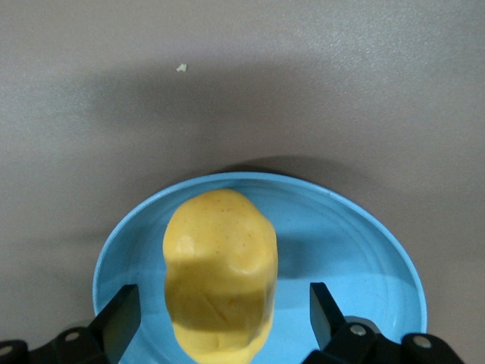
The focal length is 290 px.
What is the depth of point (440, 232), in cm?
16.8
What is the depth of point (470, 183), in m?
0.16
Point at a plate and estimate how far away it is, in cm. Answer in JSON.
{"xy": [332, 243], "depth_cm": 17.3}
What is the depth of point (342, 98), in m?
0.15
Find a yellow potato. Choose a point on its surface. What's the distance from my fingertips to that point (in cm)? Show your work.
Where the fingertips would meet: pixel (225, 290), depth ≈ 16.4 cm
Yellow potato: pixel (220, 242), depth ≈ 13.3 cm
Forward = object depth - fingertip depth = 13.3 - 16.4 = -3.1 cm
Right of the fingertips ≈ 0.0 cm
Down from the fingertips ≈ -3.3 cm
Distance = √(forward² + right² + down²) = √((-3.1)² + 0.0² + (-3.3)²) = 4.5 cm
